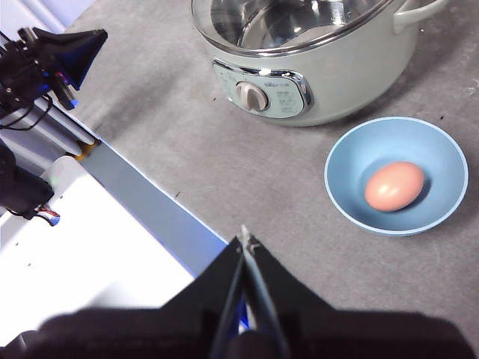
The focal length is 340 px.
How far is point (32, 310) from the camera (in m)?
0.449
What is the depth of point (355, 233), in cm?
35.0
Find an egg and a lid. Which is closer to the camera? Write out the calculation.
Egg: at (394, 185), depth ≈ 32.2 cm
Lid: at (248, 28), depth ≈ 46.4 cm
Compare the depths: 32.2 < 46.4
Answer: egg
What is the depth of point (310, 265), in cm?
35.2
